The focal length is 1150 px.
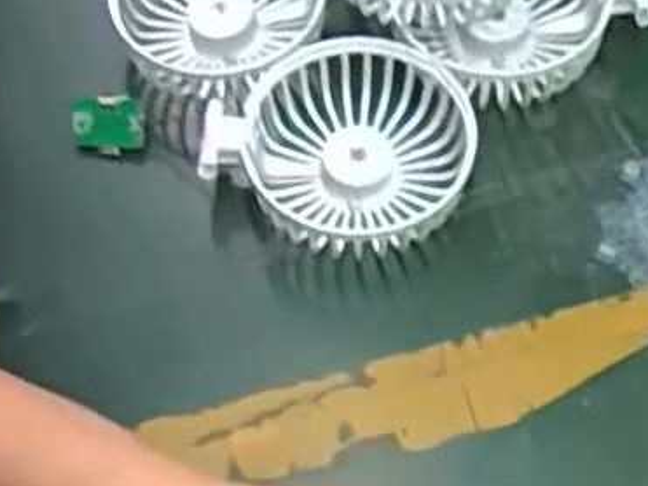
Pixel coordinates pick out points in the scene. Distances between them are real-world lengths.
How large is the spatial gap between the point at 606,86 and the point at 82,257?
0.236 m

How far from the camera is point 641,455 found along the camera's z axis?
41.9 cm

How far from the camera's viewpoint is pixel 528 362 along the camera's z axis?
43.6 centimetres

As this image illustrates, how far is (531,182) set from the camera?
1.558ft

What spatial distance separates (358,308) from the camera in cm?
47.4

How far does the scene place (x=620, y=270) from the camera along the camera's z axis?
44.9 cm

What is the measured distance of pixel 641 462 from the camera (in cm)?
41.8

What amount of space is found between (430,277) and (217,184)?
100mm

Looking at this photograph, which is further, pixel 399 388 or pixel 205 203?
pixel 205 203

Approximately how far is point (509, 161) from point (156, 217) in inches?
5.91

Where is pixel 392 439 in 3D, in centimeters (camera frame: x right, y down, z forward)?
(2.5, 7.2, 42.0)

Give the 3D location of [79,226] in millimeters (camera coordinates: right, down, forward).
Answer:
(-105, -7, 496)

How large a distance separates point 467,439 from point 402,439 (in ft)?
0.081

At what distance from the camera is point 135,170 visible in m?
0.492

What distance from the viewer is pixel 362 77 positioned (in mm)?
483

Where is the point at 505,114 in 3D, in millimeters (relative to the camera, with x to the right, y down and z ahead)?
(76, -54, 489)

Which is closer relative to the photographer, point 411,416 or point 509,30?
point 411,416

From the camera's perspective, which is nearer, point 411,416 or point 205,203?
point 411,416

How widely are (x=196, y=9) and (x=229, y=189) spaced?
83mm

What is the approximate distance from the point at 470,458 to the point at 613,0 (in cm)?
19.8

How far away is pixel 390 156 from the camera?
470 millimetres
